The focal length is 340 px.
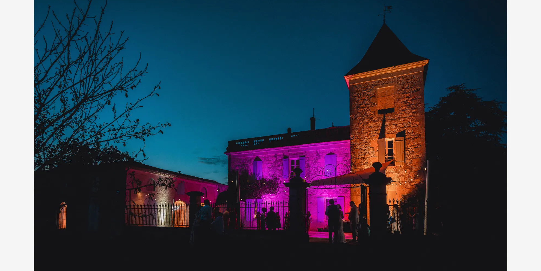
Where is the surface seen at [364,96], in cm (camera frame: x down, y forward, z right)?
(-206, 1786, 496)

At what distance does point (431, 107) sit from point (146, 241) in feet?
65.1

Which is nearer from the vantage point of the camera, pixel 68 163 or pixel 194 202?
pixel 68 163

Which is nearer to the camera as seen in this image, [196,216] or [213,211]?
[196,216]

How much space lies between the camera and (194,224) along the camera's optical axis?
10507mm

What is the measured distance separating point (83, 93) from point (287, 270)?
5427 mm

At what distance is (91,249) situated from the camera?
39.0 ft

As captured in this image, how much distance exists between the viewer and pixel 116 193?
16.8m

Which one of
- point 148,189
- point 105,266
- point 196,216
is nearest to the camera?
point 105,266

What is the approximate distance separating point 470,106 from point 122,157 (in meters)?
22.2

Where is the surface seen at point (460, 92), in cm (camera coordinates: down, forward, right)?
(-288, 2244, 1261)

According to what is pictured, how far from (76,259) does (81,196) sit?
14.4ft

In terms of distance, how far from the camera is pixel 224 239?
973cm

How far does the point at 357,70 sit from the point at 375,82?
4.09ft

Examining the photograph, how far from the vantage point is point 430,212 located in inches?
397

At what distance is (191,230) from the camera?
11499mm

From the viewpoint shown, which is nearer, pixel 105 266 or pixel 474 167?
pixel 105 266

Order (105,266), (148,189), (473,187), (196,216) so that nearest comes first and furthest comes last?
(105,266), (196,216), (473,187), (148,189)

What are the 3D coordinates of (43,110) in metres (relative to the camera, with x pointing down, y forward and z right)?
(-0.36, 4.96, -3.33)

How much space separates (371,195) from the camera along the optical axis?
8960mm

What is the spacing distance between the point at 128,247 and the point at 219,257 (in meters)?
4.82

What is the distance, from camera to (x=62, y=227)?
2222cm

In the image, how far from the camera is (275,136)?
79.2 feet
